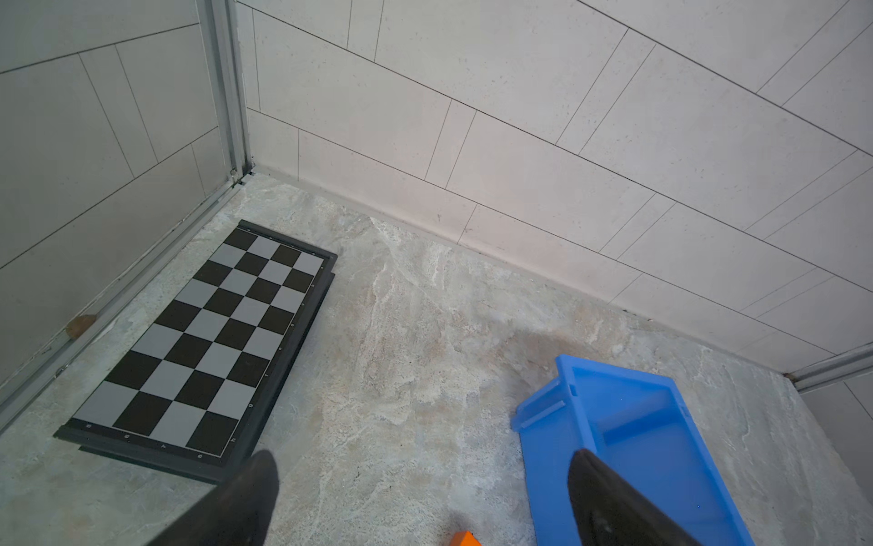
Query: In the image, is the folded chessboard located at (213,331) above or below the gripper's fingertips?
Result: above
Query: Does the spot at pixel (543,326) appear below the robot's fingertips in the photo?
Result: no
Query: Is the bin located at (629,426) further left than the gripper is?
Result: no
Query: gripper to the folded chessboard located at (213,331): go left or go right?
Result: left
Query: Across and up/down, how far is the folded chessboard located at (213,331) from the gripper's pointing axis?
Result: left by 7.9 inches; down by 3.1 inches
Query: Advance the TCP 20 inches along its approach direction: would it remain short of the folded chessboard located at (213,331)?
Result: no
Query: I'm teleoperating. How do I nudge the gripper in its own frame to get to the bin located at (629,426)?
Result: right by 9.7 inches; down by 9.0 inches; forward by 7.7 inches
